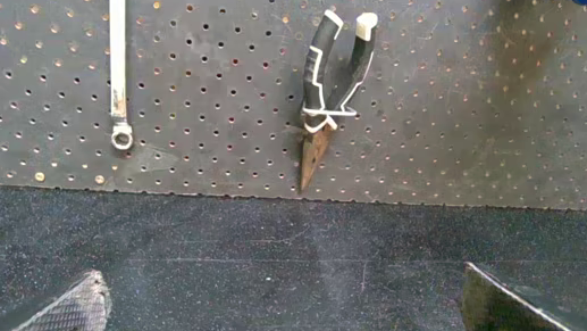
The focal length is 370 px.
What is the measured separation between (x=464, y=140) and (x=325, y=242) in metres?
0.18

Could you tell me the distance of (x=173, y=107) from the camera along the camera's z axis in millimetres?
319

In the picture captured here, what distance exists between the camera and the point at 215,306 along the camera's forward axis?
0.26m

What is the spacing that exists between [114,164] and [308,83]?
0.638 feet

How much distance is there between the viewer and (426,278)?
319mm

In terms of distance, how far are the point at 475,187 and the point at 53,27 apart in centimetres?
42.7

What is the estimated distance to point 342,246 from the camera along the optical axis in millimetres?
335

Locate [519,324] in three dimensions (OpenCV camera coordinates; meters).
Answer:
(0.043, 0.030, 0.072)

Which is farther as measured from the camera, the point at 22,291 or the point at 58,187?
the point at 58,187

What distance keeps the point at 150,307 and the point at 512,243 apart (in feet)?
1.12

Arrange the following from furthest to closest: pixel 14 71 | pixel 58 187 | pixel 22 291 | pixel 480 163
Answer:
pixel 480 163 → pixel 58 187 → pixel 14 71 → pixel 22 291

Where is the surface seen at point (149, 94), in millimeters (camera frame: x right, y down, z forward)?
(-125, -61, 311)

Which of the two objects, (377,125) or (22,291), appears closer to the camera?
(22,291)

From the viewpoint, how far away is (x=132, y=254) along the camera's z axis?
0.29 meters

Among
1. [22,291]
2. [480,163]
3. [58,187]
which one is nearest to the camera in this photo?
[22,291]

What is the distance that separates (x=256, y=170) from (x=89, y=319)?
271 millimetres

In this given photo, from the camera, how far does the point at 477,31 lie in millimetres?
332

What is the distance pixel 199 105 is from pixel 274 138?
0.247 feet

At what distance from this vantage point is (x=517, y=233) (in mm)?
393

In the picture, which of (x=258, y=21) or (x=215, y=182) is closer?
(x=258, y=21)

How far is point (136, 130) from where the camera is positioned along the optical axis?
1.059ft

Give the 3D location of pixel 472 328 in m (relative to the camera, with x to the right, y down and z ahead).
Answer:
(0.043, 0.039, 0.091)

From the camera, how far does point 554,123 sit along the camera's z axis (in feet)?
1.26
